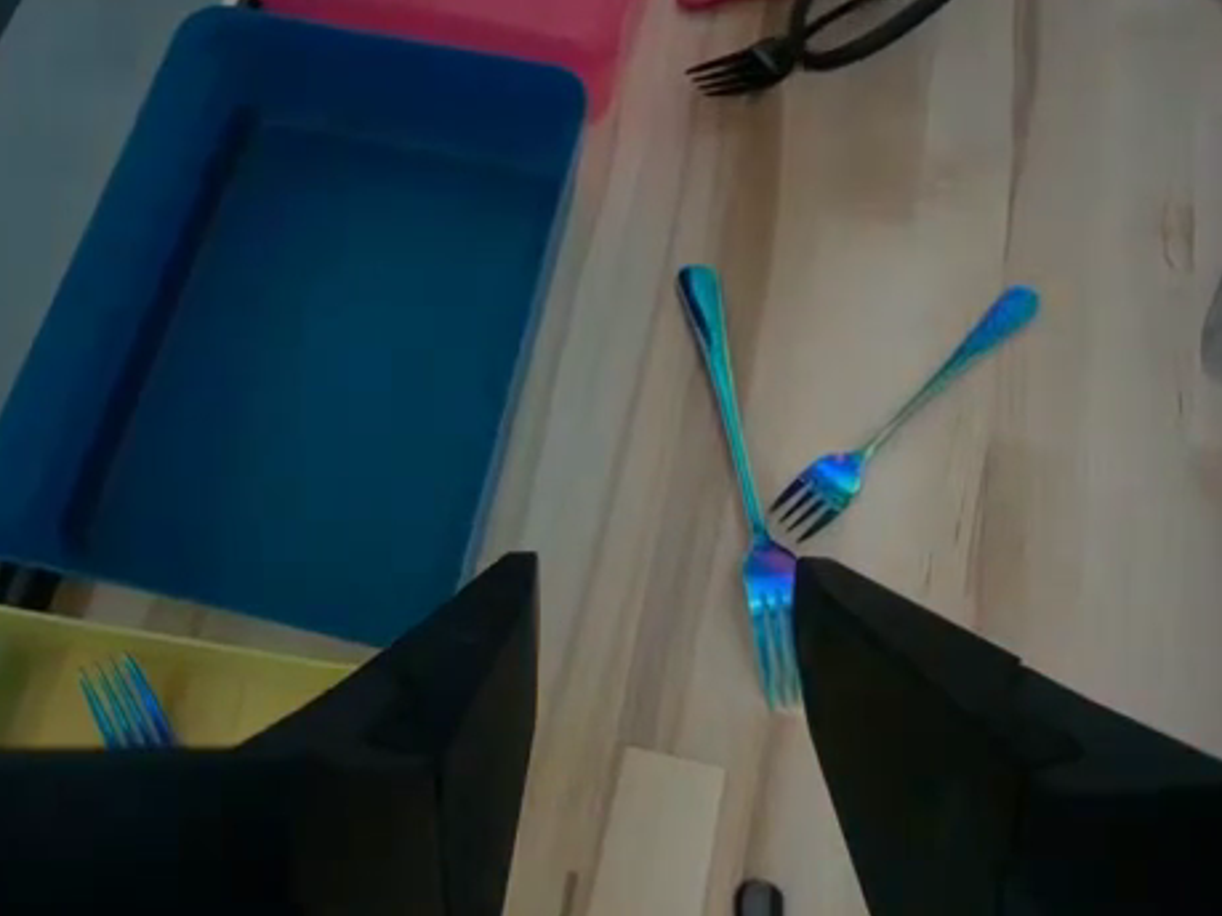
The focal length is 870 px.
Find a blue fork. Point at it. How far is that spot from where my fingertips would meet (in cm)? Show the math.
Where the fingertips would meet: at (690, 603), depth ~ 11.0 cm
Blue fork: at (129, 698), depth ~ 34.6 cm
Forward = object depth - fingertip depth = 34.6 - 11.0 = 23.6 cm
Right of the fingertips ~ -20.4 cm
Down from the fingertips ~ 8.0 cm
Distance = sqrt(forward**2 + right**2 + down**2) = sqrt(23.6**2 + (-20.4)**2 + 8.0**2) = 32.2 cm
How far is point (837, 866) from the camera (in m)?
0.337
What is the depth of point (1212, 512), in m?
0.383
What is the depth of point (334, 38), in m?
0.380
